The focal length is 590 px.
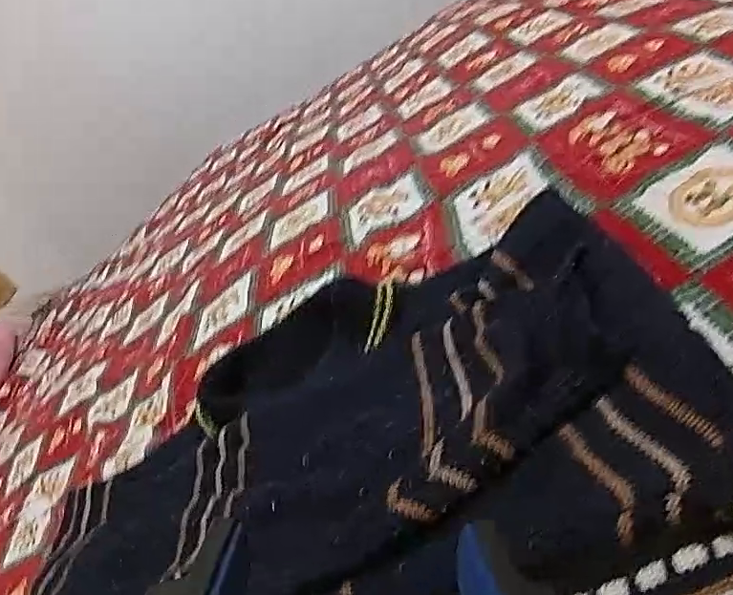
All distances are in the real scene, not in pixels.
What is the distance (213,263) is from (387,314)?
0.44m

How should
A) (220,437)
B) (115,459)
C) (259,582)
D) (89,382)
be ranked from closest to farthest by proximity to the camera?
1. (259,582)
2. (220,437)
3. (115,459)
4. (89,382)

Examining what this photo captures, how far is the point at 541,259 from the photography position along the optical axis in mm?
294

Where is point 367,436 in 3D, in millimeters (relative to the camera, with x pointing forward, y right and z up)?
(271, 1, -65)

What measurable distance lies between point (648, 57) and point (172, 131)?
2009 mm

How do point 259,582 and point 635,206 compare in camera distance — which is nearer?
point 259,582

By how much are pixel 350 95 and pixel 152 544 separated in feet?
3.27

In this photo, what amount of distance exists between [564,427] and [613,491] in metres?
0.04

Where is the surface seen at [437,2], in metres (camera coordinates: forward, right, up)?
(2.100, 0.279, 1.171)

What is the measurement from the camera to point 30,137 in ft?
6.71

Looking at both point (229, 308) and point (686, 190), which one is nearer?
point (686, 190)

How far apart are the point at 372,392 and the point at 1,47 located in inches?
96.63

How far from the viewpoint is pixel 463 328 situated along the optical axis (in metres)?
0.29

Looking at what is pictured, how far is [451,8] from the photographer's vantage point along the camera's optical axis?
1220 mm

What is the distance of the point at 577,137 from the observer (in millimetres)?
426

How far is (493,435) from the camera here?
0.22 metres

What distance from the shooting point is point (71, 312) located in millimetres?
1240

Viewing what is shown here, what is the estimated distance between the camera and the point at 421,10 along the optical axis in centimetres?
210.5

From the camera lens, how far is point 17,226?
2.12m

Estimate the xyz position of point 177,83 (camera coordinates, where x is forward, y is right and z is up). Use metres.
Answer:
(2.086, -0.713, 0.844)

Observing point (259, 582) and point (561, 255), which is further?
point (561, 255)

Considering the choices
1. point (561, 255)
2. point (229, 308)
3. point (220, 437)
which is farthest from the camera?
point (229, 308)

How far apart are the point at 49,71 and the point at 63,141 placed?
0.31 metres
